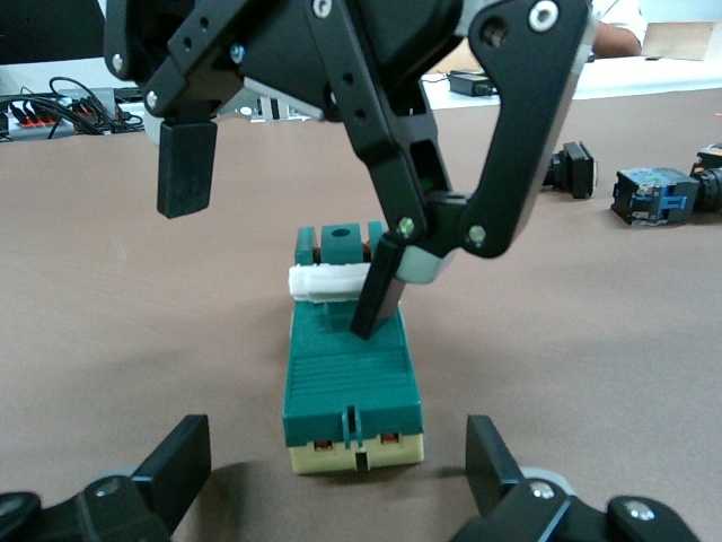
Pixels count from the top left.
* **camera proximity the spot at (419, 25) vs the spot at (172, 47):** The spot at (419, 25)
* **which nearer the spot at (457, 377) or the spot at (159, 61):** The spot at (159, 61)
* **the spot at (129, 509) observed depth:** 3.8 in
